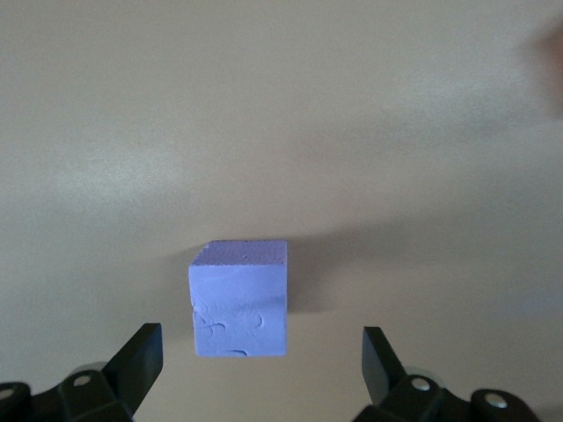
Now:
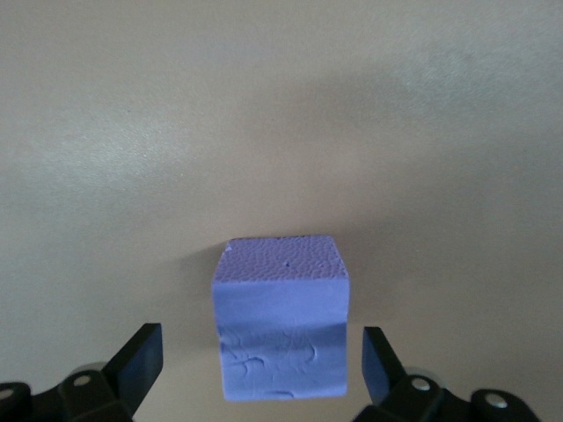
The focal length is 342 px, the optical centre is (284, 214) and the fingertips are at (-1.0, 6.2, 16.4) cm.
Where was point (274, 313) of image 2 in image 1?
[233, 290]
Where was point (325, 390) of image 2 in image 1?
[269, 351]
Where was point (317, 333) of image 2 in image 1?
[263, 306]
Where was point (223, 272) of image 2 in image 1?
[199, 259]
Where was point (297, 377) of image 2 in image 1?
[249, 339]
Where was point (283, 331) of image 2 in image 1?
[239, 304]
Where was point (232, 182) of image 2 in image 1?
[212, 198]
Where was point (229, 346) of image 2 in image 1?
[200, 313]
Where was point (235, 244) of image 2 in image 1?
[212, 244]
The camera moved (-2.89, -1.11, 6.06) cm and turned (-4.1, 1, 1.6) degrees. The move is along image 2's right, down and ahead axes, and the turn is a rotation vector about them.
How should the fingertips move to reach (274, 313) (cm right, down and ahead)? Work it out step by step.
Same point in image 1: (233, 290)
Lens distortion: small
Without the rotation = (233, 290) rotated by (4.1, -1, -1.6) degrees = (229, 266)
Shift in y = 266 - 313 = -47 px
Pixels from centre = 266 - 214 = 52 px
Depth = (focal length * move down - pixels from centre * move ahead) / shift = (342 * (-1.11) - 52 * 6.06) / (-47) = (-379.62 - 315.12) / (-47) = -694.74 / (-47) = 14.8 cm
Right of the camera = (x - centre x) * depth / focal length = (274 - 284) * 14.8 / 342 = -0.4 cm
Down from the camera = (y - centre y) * depth / focal length = (313 - 214) * 14.8 / 342 = 4.3 cm
Offset = (right, down, depth) - fingertips = (-0.4, 4.3, 14.8) - (-1.0, 6.2, 16.4) = (0.6, -1.9, -1.6) cm
Between the fingers? no
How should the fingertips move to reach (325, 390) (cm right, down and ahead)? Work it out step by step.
Same point in image 1: (269, 351)
Lens distortion: small
Without the rotation = (269, 351) rotated by (4.1, -1, -1.6) degrees = (267, 324)
Shift in y = 324 - 390 = -66 px
Pixels from centre = 324 - 214 = 110 px
Depth = (focal length * move down - pixels from centre * move ahead) / shift = (342 * (-1.11) - 110 * 6.06) / (-66) = (-379.62 - 666.6) / (-66) = -1046.22 / (-66) = 15.9 cm
Right of the camera = (x - centre x) * depth / focal length = (325 - 284) * 15.9 / 342 = 1.9 cm
Down from the camera = (y - centre y) * depth / focal length = (390 - 214) * 15.9 / 342 = 8.2 cm
Offset = (right, down, depth) - fingertips = (1.9, 8.2, 15.9) - (-1.0, 6.2, 16.4) = (2.9, 2.0, -0.5) cm
Between the fingers? no
